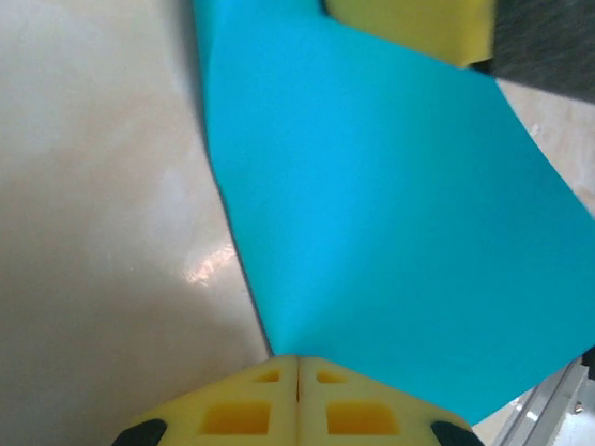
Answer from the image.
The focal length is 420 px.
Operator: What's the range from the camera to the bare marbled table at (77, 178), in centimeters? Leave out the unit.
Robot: 6.7
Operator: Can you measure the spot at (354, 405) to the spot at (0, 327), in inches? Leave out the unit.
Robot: 2.3
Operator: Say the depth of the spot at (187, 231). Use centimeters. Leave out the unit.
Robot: 8.1
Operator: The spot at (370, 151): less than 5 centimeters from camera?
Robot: no
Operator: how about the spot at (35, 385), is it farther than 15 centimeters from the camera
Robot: no
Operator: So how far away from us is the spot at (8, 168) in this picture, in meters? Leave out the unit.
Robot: 0.060
